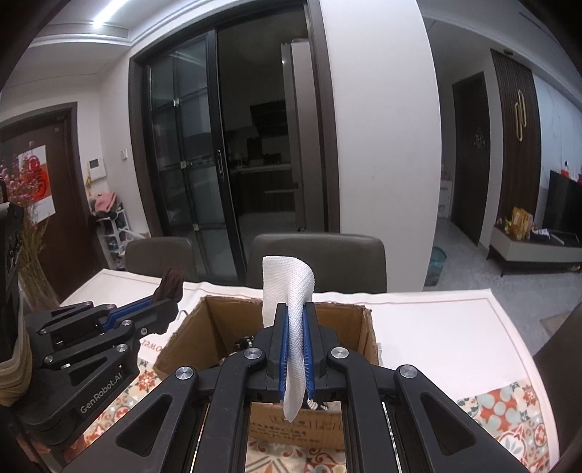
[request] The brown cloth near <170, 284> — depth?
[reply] approximately 15.3 centimetres
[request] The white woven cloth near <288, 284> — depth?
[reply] approximately 12.5 centimetres
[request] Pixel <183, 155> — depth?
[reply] approximately 141.0 centimetres
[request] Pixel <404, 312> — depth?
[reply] approximately 43.8 centimetres
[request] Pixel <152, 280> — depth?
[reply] approximately 64.6 centimetres
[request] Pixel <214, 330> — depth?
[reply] approximately 32.5 centimetres
